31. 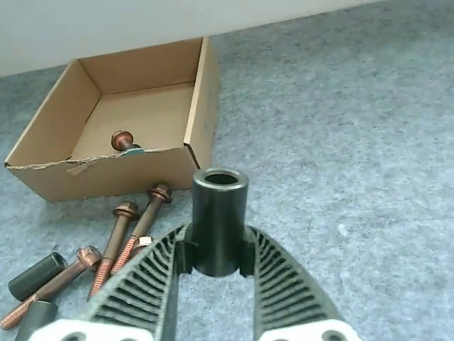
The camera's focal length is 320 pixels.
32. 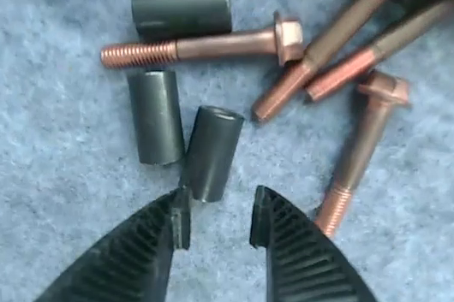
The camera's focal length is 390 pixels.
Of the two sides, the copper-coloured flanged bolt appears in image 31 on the left.
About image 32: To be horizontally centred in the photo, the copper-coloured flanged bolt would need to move left.
